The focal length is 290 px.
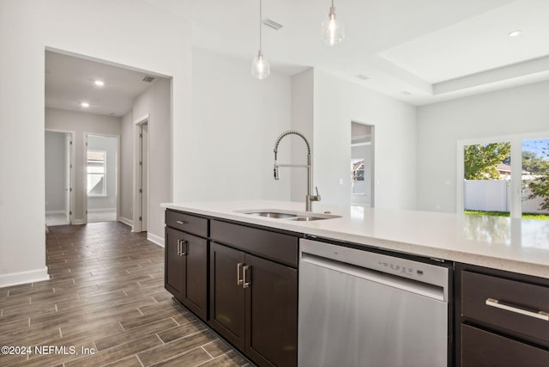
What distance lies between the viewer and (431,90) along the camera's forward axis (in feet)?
22.1

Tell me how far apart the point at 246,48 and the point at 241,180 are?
2.13 meters

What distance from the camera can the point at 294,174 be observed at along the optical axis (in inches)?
220

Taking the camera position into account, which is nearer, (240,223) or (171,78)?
(240,223)

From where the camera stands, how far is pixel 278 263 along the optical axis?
55.1 inches

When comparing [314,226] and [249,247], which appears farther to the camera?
[249,247]

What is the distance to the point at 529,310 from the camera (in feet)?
2.34

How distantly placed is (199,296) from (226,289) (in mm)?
391

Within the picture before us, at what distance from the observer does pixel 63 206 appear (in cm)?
921

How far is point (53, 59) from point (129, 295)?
12.5 feet

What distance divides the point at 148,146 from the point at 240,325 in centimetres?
445

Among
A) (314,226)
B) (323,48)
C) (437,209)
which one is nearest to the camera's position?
(314,226)

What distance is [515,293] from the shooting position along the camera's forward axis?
74 cm

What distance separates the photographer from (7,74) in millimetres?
2855

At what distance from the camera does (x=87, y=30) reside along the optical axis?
325 centimetres

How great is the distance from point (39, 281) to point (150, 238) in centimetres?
218

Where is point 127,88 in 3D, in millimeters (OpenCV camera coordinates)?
(-2788, -1804, 5562)

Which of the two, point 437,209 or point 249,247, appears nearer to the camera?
point 249,247

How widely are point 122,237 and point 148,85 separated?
9.34 ft

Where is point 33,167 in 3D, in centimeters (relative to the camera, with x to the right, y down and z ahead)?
(-248, -17, 301)

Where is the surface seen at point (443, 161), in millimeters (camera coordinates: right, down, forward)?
(4221, -559, 7352)

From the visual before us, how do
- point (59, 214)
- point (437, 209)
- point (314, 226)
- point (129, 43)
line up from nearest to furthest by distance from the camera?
point (314, 226) < point (129, 43) < point (437, 209) < point (59, 214)

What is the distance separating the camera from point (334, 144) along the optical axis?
5.69 metres
